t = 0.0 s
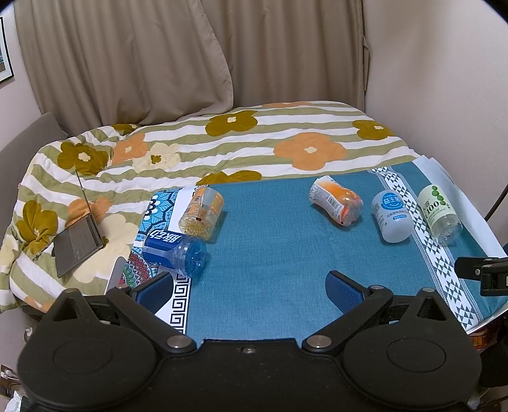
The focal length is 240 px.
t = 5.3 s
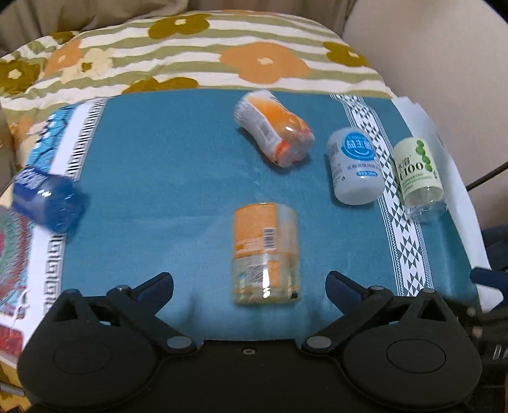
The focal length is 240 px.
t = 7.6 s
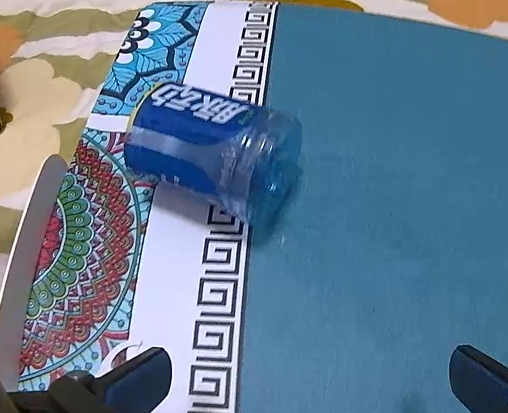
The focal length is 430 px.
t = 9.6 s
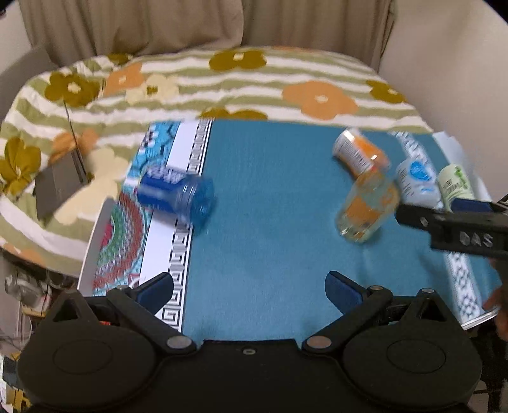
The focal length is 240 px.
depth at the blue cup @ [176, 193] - 26.7 cm
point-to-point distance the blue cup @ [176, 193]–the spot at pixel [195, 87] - 77.4 cm
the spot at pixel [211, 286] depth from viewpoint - 27.2 cm
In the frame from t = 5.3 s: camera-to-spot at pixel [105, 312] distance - 8.2 cm
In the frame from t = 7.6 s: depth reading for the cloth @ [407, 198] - 26.6 cm
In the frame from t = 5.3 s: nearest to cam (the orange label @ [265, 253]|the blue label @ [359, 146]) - the orange label
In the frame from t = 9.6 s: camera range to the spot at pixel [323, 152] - 38.4 cm
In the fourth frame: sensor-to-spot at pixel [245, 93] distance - 79.0 cm
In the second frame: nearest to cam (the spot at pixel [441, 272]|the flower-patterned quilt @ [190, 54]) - the spot at pixel [441, 272]
